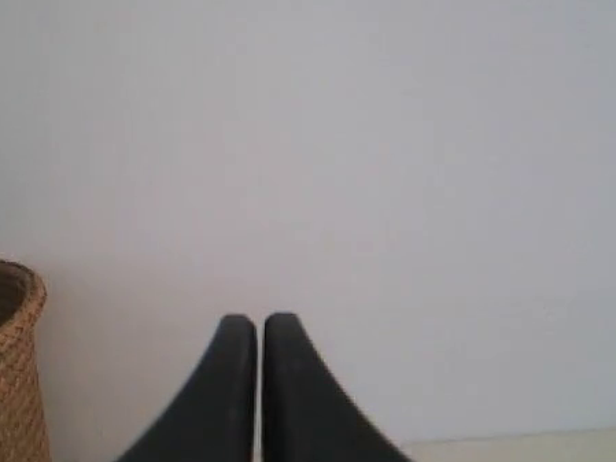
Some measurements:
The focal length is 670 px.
<question>Give me the depth of the point at (40, 126).</question>
<answer>around 21.5 inches</answer>
<question>Give me the depth of the point at (458, 236).</question>
<answer>around 23.7 inches</answer>
<question>Give me the depth of the point at (486, 209).</question>
<answer>around 23.4 inches</answer>
<question>Give me the depth of the point at (379, 287).</question>
<answer>around 24.3 inches</answer>
<question>Give me the depth of the point at (207, 67).</question>
<answer>around 21.1 inches</answer>
<question>Give me the depth of the point at (74, 283).</question>
<answer>around 23.6 inches</answer>
